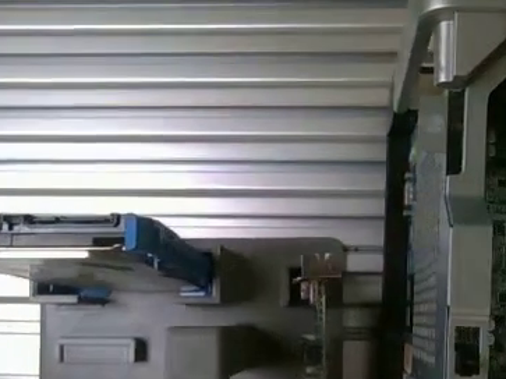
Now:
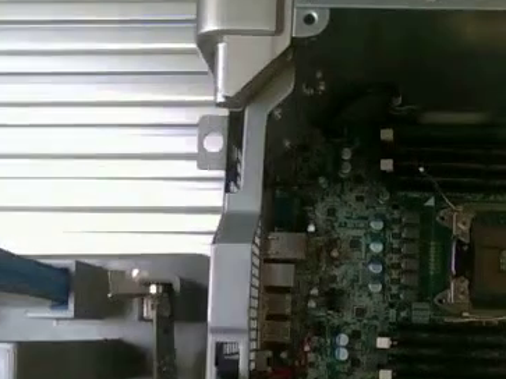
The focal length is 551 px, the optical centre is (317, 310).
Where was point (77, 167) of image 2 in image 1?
[204, 150]
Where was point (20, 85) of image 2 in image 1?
[143, 66]
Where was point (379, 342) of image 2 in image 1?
out of view
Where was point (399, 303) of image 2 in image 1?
out of view
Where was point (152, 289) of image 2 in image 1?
[339, 273]
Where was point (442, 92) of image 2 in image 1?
out of view
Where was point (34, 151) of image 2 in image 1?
[159, 133]
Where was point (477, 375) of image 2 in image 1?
out of view
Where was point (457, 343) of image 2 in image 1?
out of view
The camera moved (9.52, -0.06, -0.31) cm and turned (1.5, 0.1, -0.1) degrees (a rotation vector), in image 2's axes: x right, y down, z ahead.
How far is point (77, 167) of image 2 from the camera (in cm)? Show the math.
Same point in image 1: (204, 150)
Lens distortion: small
With the camera's turn undone = (204, 150) rotated by (-1.5, -0.1, 0.1) degrees = (204, 165)
Disparity in x = 204 − 77 = 127 px
Pixels from centre = 204 − 317 = -113 px
Depth = (focal length × move right − pixels from centre × move ahead) ÷ disparity = (551 × 9.52 − (-113) × (-0.31)) ÷ 127 = (5245.52 − 35.03) ÷ 127 = 5210.49 ÷ 127 = 41.0 cm
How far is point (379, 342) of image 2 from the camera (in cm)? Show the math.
Same point in image 1: out of view, so can't triangulate
Estimated depth ≈ 35.0 cm
